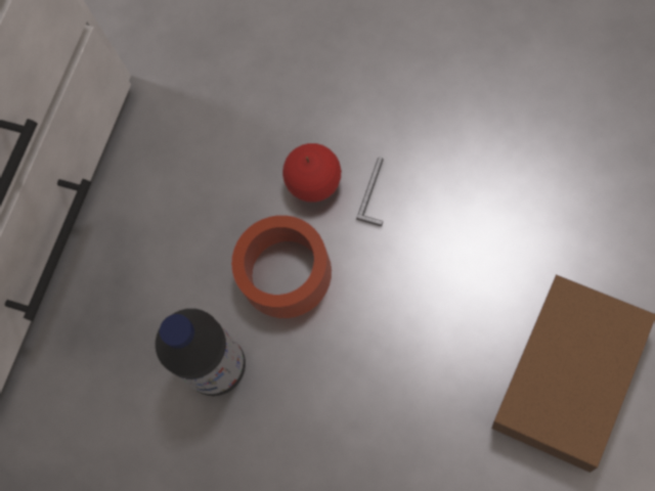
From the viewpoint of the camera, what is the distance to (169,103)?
114.0 centimetres

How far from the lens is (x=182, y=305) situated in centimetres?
105.5

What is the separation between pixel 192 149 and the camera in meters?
1.12

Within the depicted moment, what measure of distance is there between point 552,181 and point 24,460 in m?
0.65

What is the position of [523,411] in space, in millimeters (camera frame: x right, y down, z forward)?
(192, 163, 923)

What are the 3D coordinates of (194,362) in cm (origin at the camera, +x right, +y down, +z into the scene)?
(-12.6, 11.2, 90.1)

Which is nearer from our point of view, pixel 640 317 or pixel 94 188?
pixel 640 317

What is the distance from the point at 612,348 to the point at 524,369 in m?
0.09

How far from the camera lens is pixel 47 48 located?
942 millimetres

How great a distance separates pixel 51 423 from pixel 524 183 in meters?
0.58

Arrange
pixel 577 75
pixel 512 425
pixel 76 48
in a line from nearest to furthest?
pixel 512 425, pixel 76 48, pixel 577 75

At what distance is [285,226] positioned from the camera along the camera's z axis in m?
1.02

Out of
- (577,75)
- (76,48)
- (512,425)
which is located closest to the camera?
(512,425)

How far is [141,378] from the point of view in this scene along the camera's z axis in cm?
103.3

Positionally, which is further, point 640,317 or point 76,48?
point 76,48

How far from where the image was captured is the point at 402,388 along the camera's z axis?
996 millimetres

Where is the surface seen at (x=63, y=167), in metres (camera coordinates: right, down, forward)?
(-0.289, -0.086, 1.036)

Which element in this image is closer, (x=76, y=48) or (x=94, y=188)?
(x=76, y=48)

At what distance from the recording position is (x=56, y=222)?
3.454ft

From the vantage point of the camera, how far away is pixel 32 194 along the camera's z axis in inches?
38.87

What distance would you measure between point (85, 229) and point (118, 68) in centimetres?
19.2

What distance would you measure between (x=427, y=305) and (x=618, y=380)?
21.3 cm

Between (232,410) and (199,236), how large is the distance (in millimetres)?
204
